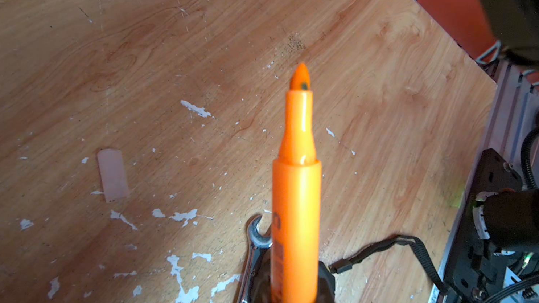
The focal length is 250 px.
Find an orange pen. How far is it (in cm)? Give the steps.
Position in the image: (295, 165)
Opposite edges: (272, 220), (319, 221)
Size in pixels = √((319 − 272)² + (221 − 220)²) = 47 px
True size ≈ 1.4 cm
Distance = focal length × true size ÷ size in pixels = 250 × 1.4 ÷ 47 = 7.4 cm
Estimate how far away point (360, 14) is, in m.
0.344
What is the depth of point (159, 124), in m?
0.213
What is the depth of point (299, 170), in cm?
6.8
